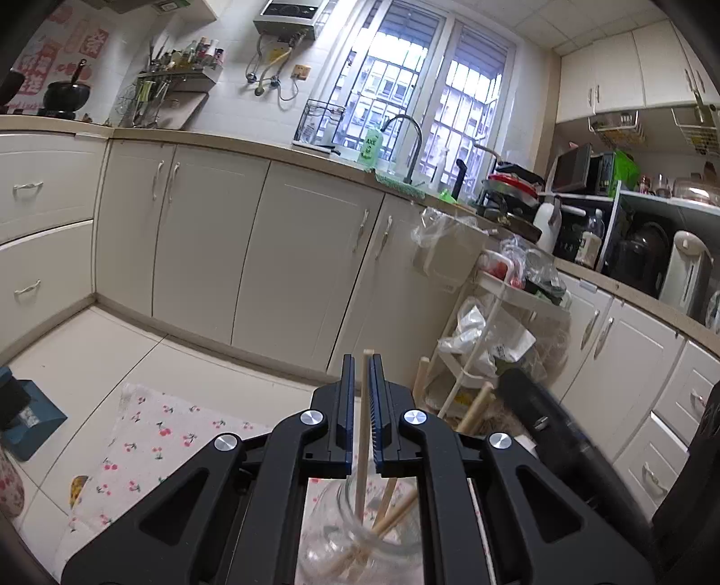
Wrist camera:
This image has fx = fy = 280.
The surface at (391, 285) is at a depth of 908 millimeters.
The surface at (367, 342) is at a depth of 978 millimeters.
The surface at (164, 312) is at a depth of 900 millimeters.
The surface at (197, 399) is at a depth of 744 millimeters.
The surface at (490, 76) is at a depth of 1272 millimeters.
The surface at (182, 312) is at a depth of 907 millimeters.
